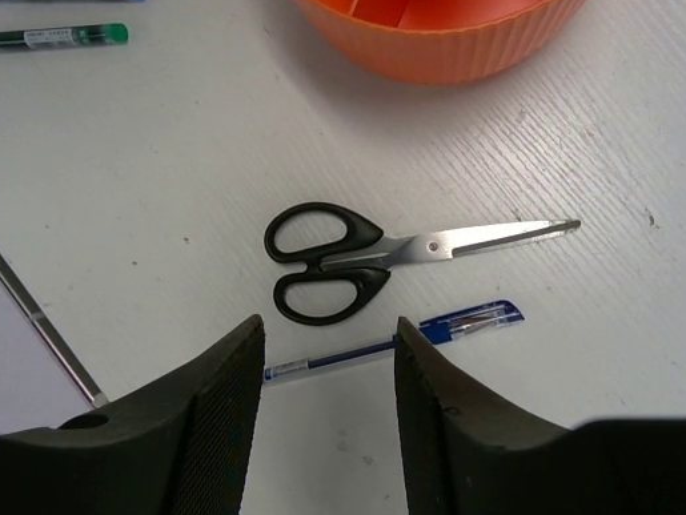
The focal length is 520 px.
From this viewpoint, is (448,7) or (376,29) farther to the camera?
(448,7)

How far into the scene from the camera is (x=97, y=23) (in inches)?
11.63

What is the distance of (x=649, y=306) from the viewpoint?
0.247m

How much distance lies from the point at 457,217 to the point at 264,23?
0.144 metres

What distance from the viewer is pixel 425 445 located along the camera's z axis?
0.085 meters

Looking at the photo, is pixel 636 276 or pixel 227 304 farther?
pixel 227 304

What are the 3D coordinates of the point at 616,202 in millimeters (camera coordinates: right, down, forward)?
(131, -26, 248)

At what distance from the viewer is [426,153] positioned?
26.4cm

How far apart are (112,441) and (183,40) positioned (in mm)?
271

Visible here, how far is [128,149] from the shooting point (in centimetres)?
29.6

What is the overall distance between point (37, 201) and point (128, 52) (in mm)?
103

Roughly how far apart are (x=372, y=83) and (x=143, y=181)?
0.138 metres

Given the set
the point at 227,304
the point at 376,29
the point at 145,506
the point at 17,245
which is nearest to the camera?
the point at 145,506

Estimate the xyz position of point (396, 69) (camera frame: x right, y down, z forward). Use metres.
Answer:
(0.022, -0.076, 0.212)

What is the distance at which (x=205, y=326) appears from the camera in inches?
11.50

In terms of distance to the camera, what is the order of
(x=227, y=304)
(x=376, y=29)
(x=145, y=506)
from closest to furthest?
(x=145, y=506) → (x=376, y=29) → (x=227, y=304)

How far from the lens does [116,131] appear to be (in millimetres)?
297

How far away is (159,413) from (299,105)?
0.221 m

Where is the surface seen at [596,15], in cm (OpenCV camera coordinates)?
(12.0, -11.5, 24.5)

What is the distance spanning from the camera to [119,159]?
11.71 inches

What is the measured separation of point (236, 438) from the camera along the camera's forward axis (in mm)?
110

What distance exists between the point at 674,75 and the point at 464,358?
167 mm

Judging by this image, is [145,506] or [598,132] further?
[598,132]
